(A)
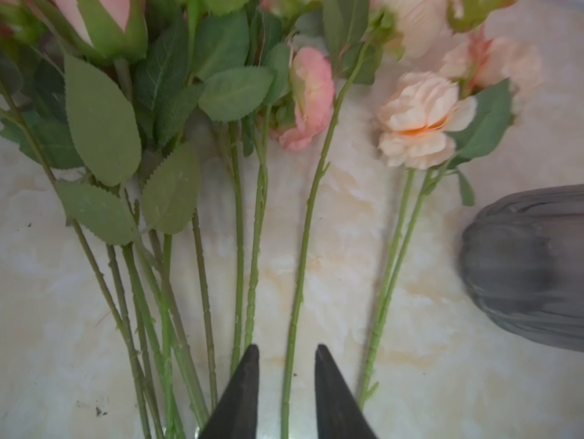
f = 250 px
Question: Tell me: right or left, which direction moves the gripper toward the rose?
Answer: Right

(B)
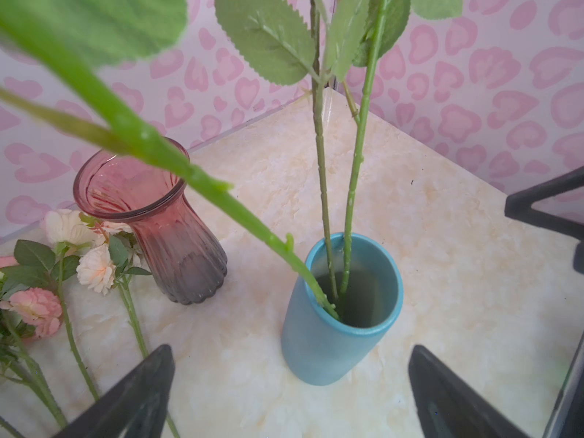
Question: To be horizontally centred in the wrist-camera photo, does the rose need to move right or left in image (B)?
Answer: Right

